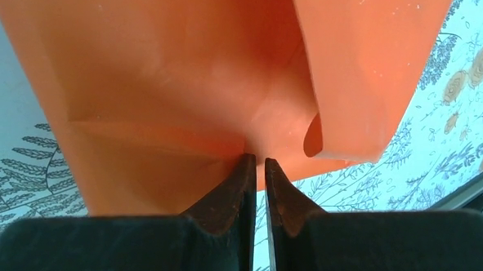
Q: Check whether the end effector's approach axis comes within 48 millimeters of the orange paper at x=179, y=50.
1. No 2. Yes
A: 1.
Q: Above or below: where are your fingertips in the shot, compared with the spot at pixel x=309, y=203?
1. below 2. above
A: 2.
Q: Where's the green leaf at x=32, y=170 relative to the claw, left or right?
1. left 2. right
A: 1.
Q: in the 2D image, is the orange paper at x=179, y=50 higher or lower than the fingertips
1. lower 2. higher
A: 2.
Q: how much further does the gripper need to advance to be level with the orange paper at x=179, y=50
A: 1.4 centimeters.
